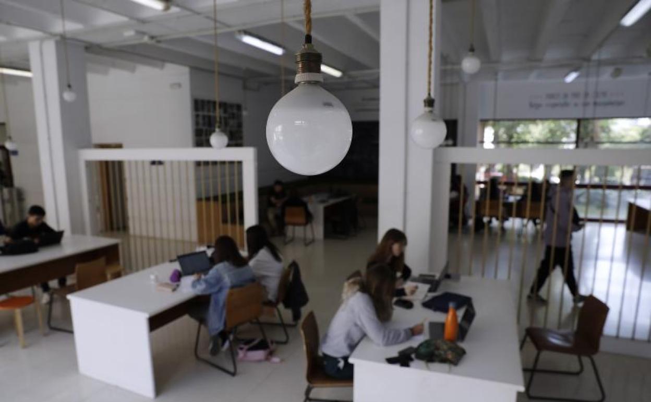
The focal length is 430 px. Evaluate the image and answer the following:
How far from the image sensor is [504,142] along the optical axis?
11.3 metres

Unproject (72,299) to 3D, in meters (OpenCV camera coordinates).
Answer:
(-2.14, 0.84, 3.64)

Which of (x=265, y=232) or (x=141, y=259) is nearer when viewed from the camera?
(x=265, y=232)

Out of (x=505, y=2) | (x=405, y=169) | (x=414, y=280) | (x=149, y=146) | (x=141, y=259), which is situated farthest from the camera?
(x=149, y=146)

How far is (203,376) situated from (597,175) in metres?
11.6

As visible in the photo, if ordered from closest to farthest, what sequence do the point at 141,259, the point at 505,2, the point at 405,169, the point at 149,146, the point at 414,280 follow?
1. the point at 414,280
2. the point at 405,169
3. the point at 505,2
4. the point at 141,259
5. the point at 149,146

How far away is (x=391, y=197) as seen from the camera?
4.56 meters

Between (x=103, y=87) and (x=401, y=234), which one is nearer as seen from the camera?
(x=401, y=234)

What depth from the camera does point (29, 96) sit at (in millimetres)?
10133

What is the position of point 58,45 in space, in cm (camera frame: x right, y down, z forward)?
(-378, -220, 606)

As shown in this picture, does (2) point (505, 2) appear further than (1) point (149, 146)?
No

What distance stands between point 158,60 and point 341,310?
688 centimetres

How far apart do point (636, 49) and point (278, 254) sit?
7.74 metres

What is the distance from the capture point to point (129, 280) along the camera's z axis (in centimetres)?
404

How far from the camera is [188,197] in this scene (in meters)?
7.92

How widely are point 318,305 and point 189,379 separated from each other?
194 centimetres

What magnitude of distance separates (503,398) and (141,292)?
296 cm

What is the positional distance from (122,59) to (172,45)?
120 cm

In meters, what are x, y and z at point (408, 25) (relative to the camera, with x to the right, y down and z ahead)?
(0.83, -1.76, 4.29)

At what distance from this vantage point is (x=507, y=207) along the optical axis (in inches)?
360

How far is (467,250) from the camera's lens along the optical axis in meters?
7.81

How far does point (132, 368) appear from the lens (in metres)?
3.47

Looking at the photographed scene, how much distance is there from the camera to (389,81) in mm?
4414
